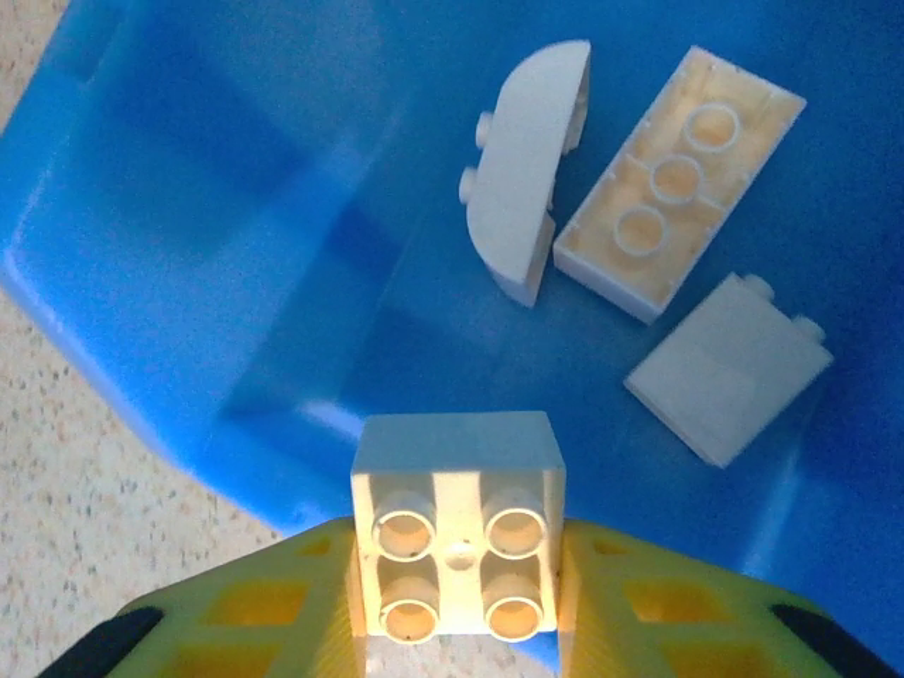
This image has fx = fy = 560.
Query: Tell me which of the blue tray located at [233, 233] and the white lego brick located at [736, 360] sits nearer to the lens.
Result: The blue tray, I think.
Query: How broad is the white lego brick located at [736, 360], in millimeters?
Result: It measures about 39 millimeters.
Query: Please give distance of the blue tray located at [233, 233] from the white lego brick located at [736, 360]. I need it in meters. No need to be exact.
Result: 0.12 meters
